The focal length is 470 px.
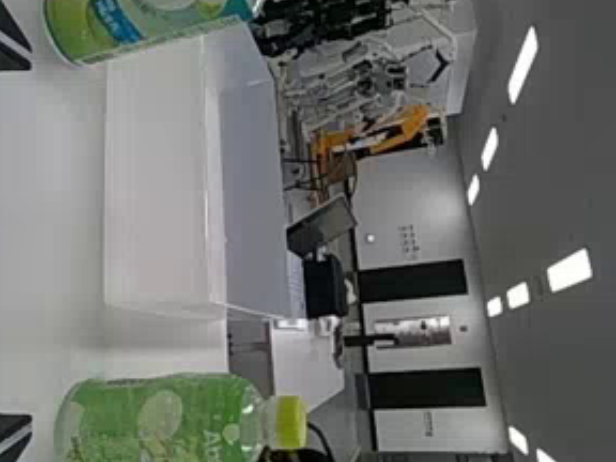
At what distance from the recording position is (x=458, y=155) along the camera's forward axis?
7094 mm

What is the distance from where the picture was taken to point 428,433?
688.8 centimetres

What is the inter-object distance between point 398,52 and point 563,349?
3478 millimetres

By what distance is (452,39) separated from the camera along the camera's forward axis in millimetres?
3947

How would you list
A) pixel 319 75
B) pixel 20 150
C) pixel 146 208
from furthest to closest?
pixel 319 75 > pixel 146 208 > pixel 20 150

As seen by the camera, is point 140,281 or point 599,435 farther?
point 599,435

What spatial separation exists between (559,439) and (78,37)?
20.843 ft

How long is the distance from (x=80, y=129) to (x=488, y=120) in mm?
7096

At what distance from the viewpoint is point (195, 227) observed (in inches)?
12.54

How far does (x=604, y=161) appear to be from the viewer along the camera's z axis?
3.97 m

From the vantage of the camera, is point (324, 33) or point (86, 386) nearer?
point (86, 386)

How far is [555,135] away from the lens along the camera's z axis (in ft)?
15.87

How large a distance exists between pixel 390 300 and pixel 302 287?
18.591 feet

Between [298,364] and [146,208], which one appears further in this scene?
[298,364]

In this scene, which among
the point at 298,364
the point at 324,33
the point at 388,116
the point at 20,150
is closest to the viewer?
the point at 20,150

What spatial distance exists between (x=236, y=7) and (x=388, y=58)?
13.173ft

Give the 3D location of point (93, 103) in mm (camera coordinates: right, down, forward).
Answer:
(-170, -101, 352)

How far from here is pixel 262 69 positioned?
602 millimetres

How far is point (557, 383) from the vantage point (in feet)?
17.42

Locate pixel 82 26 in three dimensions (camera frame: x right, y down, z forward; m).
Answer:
(-0.156, -0.141, 0.306)

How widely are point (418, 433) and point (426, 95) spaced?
4716mm

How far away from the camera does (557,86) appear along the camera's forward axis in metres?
4.67

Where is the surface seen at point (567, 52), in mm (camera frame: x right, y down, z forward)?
(2301, -1598, 4433)
